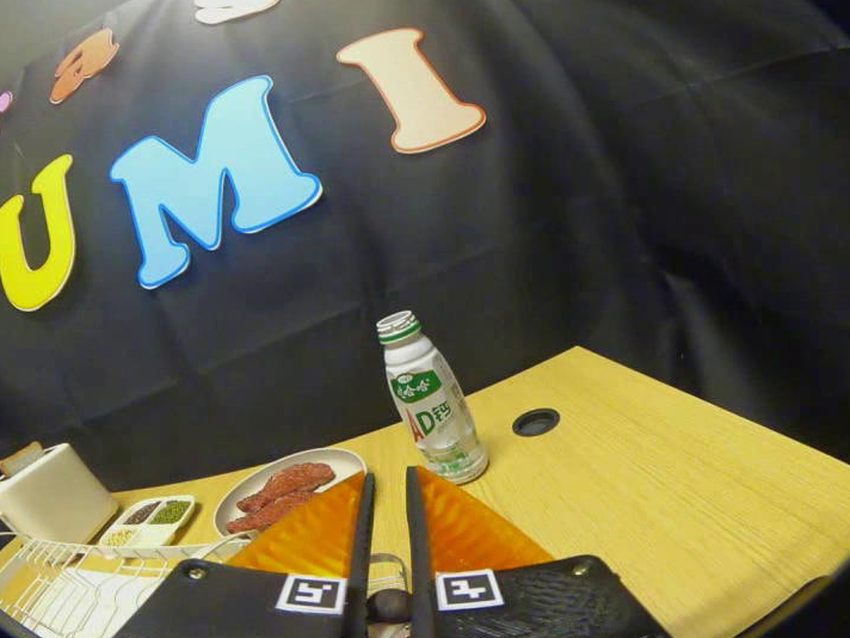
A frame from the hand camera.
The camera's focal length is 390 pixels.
A grasp on the white bottle requires a jaw opening of about 58 mm.
Along the camera's viewing axis, the small divided dish is 421 mm out.
The distance from the camera to the wooden table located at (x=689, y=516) is 177 mm.
